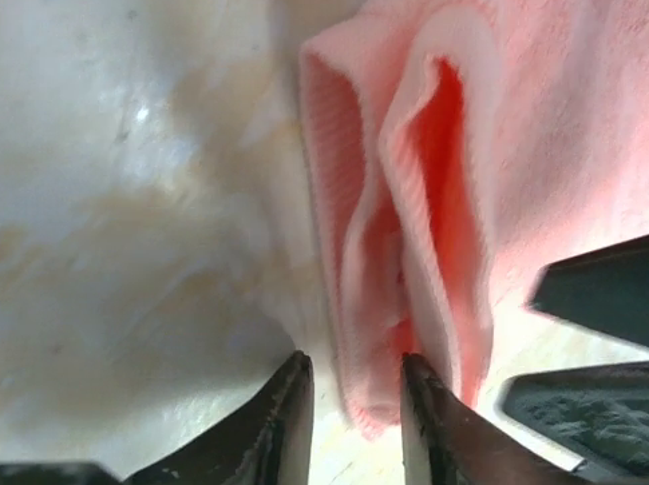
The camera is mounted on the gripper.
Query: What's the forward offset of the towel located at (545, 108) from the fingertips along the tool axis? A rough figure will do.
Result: ~70 millimetres.
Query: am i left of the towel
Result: Yes.
